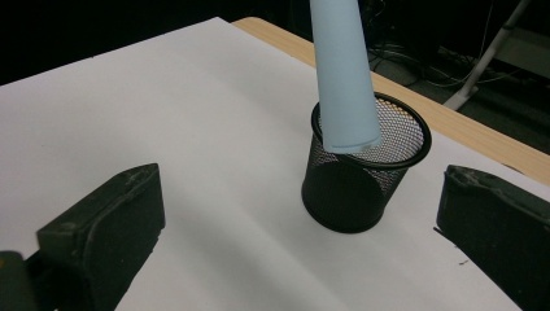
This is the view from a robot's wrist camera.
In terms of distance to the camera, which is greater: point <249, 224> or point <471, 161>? Point <471, 161>.
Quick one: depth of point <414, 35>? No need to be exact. About 156 cm.
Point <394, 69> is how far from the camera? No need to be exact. About 170 cm.
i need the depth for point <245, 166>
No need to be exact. About 31 cm.
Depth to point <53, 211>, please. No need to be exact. About 26 cm.
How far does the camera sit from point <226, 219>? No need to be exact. About 26 cm.
